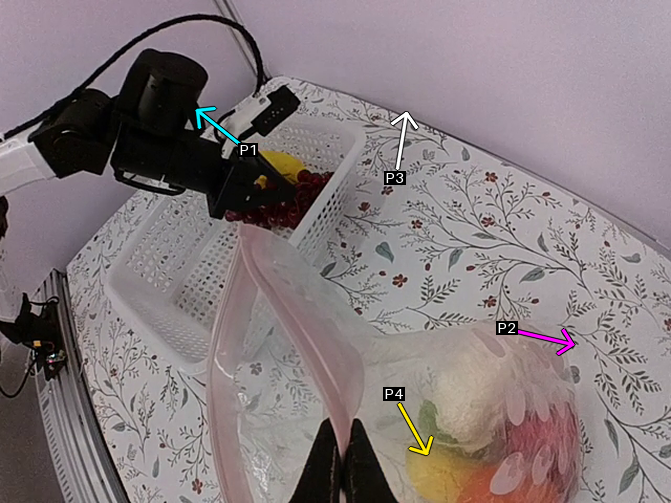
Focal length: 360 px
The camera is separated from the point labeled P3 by 0.58 m.
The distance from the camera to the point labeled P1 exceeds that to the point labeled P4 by 0.04 m.
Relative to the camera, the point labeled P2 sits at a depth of 0.30 m.
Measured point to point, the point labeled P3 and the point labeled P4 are 0.52 m apart.
